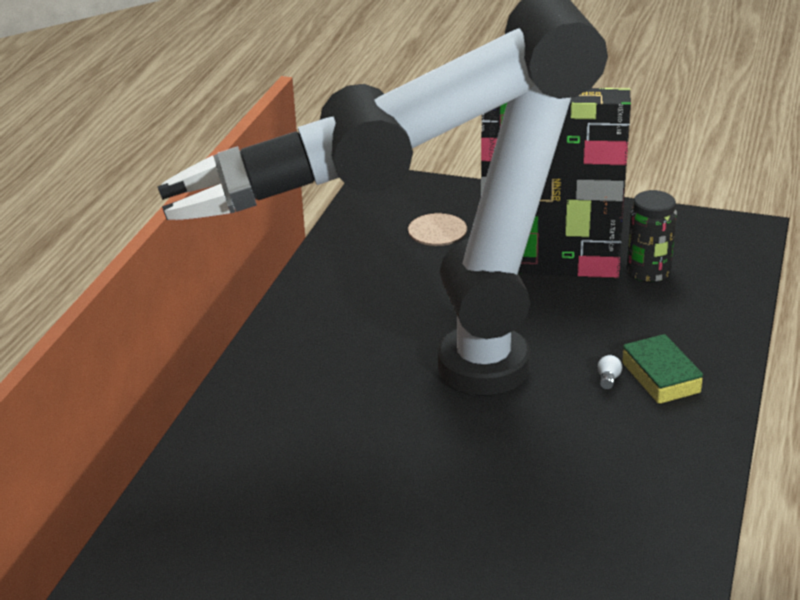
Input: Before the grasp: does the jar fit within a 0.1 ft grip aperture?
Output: No.
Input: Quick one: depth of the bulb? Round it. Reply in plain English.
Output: The depth of the bulb is 6 ft.
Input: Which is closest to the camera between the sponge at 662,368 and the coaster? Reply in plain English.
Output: Between the sponge at 662,368 and the coaster, the one that comes first in depth is the sponge.
